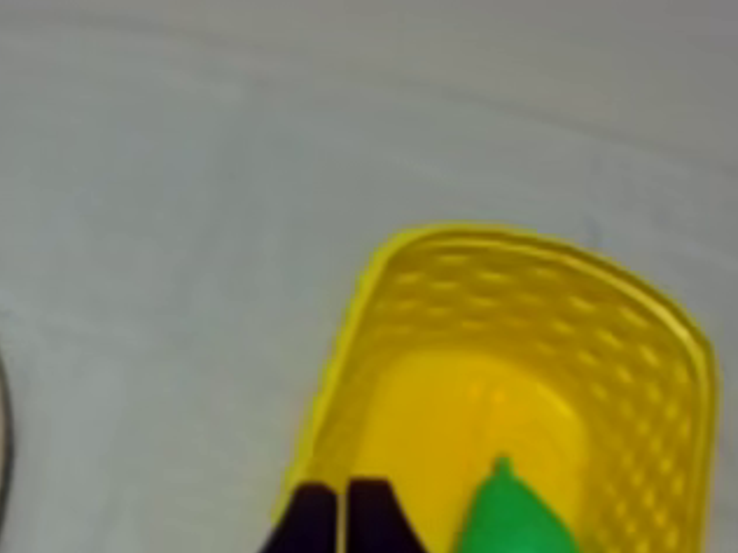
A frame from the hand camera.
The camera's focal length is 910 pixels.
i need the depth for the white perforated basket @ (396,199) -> There isn't a white perforated basket in this view.
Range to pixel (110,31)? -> around 23.3 inches
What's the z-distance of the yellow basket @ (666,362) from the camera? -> around 17.2 inches
